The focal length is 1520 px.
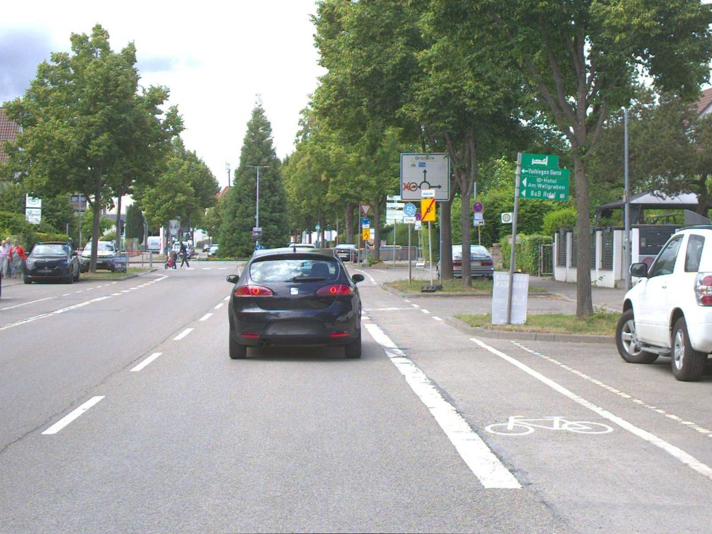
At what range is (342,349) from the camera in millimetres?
19222

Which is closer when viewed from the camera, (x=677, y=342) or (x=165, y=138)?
(x=677, y=342)

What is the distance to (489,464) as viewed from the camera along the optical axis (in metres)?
10.5

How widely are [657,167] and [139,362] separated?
2377 centimetres

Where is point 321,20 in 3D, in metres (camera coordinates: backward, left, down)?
(-48.58, 1.09, -7.82)

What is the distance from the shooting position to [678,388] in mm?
15917

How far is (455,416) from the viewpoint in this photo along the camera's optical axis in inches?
526

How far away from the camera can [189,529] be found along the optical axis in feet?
26.5

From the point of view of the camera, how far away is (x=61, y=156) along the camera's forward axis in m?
65.6

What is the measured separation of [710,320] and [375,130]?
36295mm

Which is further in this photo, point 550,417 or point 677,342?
point 677,342

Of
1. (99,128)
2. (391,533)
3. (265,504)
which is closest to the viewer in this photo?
(391,533)

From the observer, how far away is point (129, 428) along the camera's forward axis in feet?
41.1

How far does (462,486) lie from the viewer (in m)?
9.60

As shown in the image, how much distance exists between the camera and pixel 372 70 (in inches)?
1676

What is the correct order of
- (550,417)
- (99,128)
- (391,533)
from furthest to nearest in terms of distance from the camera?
(99,128), (550,417), (391,533)

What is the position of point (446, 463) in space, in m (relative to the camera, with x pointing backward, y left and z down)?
(-10.64, -0.63, 1.36)

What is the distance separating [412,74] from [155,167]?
30813mm

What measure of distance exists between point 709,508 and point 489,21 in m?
16.7

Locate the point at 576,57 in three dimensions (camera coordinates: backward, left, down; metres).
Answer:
(-26.18, -3.79, -3.57)

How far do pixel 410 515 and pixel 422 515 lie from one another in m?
0.07

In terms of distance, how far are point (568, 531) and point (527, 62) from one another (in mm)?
18512

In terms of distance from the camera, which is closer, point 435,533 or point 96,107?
point 435,533
